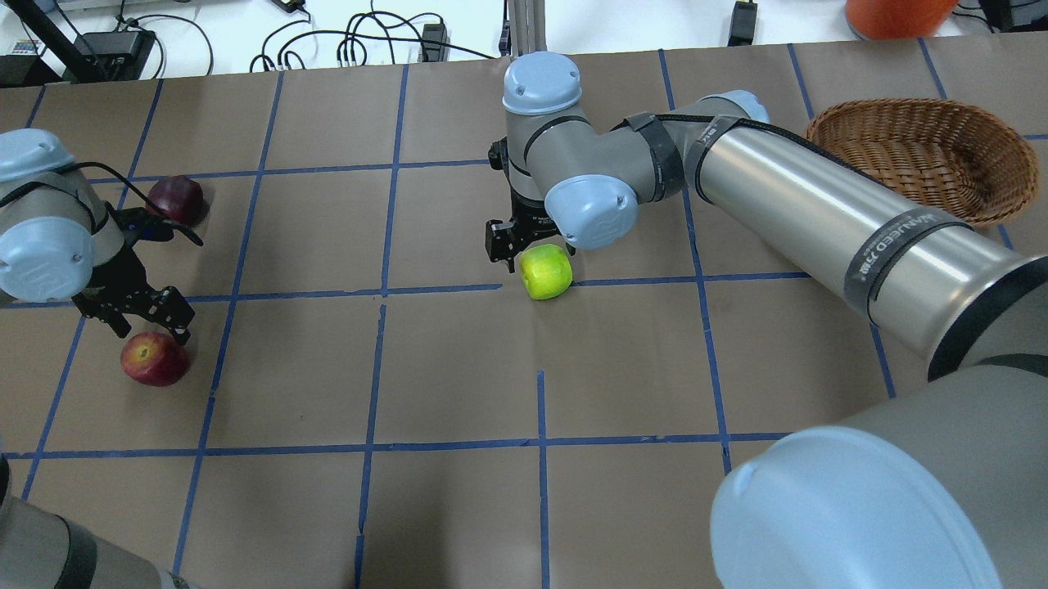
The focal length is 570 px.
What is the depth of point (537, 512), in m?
0.747
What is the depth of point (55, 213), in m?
0.556
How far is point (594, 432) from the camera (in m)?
0.788
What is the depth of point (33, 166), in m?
0.584
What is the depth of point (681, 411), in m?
0.794
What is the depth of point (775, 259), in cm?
87.7
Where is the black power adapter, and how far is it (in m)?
(112, 55), 1.233 m
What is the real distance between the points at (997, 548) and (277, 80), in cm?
120.9
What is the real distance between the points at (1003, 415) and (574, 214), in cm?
33.9
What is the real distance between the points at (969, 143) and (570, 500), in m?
0.845
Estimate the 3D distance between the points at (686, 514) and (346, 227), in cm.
67.3
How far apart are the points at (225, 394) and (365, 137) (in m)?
0.494
